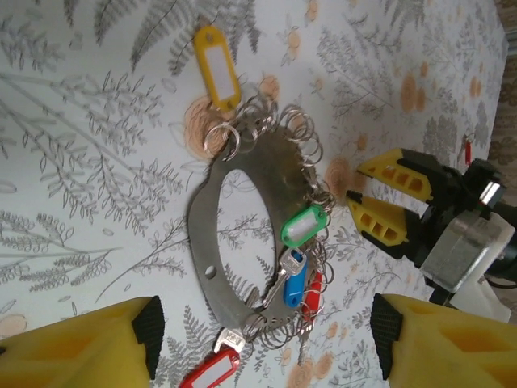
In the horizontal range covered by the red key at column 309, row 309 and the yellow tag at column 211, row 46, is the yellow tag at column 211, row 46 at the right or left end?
Left.

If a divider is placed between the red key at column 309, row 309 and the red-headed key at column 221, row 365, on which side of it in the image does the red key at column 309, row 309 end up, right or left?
Right.

